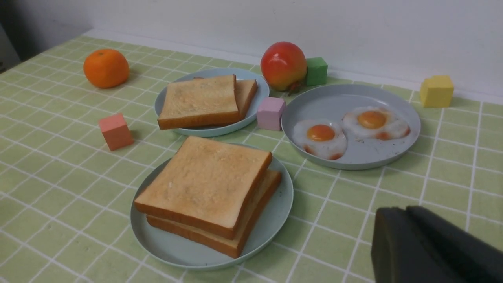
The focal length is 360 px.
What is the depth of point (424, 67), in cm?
57.2
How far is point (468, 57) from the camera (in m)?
0.53
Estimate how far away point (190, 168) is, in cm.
41.4
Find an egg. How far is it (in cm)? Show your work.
Location: (318, 136)
Endpoints: (293, 128), (346, 147)
Size in pixels = sqrt((346 - 293)^2 + (147 - 128)^2) = 56 px
Actual size ≈ 8.1 cm
Depth = focal length * actual size / size in pixels = 360 * 8.1 / 56 = 52.1 cm
